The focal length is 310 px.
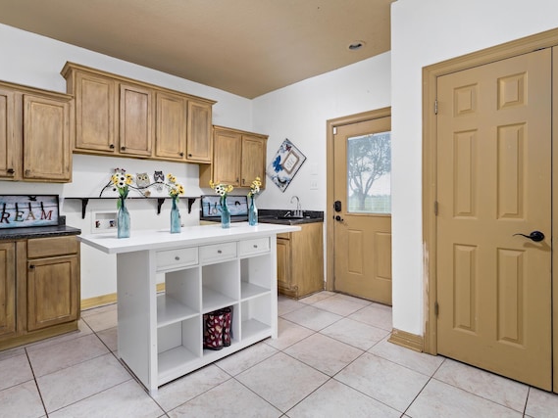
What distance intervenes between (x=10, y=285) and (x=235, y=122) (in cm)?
332

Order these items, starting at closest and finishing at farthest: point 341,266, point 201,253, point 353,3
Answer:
point 201,253
point 353,3
point 341,266

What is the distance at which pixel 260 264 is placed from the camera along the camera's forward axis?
104 inches

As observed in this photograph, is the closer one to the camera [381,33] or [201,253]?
[201,253]

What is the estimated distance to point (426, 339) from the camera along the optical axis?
2.36 meters

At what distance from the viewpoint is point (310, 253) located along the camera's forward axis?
12.4ft

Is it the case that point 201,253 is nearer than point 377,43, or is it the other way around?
point 201,253

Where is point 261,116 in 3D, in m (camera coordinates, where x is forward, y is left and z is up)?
(4.73, 0.27, 1.40)

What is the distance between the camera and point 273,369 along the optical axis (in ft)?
6.93

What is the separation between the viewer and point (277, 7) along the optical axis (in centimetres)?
255

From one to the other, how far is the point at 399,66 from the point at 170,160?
2.52 m

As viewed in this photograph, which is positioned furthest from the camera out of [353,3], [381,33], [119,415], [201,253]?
[381,33]

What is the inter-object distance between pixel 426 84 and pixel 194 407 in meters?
2.63

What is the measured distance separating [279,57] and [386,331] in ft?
9.81

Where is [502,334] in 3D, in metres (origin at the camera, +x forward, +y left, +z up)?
(2.07, -1.45, -0.82)

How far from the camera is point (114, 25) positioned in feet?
9.01

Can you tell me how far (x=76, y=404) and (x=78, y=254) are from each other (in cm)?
133

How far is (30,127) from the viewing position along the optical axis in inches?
102

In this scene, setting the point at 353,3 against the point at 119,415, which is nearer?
the point at 119,415

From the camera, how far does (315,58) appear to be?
3487 millimetres

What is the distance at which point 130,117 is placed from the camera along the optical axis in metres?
3.20

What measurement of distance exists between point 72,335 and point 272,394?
190cm

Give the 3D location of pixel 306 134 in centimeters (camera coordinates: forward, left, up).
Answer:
(414, -36, 99)
